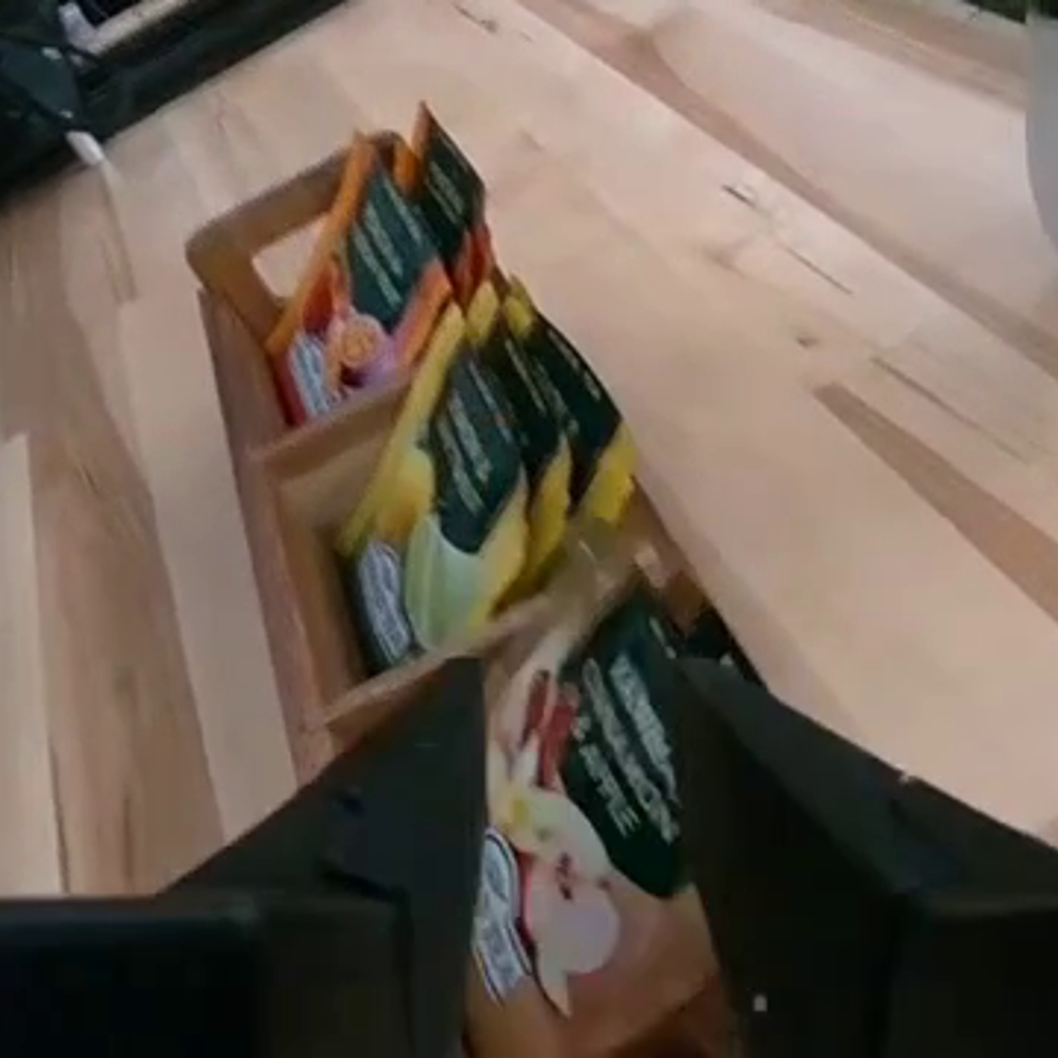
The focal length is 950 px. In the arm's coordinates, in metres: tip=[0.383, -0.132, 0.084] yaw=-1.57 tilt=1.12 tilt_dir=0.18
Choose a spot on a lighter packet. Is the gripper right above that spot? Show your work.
Lighter packet: at (580, 792)
Going straight down, the gripper lands at: (742, 940)
Offset right in the picture ≈ -0.014 m
Offset up in the picture ≈ 0.008 m
Picture right, in the arm's axes = (cos(yaw), sin(yaw)) = (cos(-1.57), sin(-1.57)) = (0.001, -1.000)
Picture up, in the arm's axes = (-sin(yaw), cos(yaw)) = (1.000, 0.001)
Move = offset right × picture right + offset up × picture up = -0.014 × (0.001, -1.000) + 0.008 × (1.000, 0.001) = (0.008, 0.014) m
Goal = tip + move = (0.383, -0.132) + (0.008, 0.014) = (0.391, -0.118) m
Length of the move = √(0.008² + 0.014²) = 0.016 m
Lined up (within 0.02 m)? 0.016 < 0.02, so yes
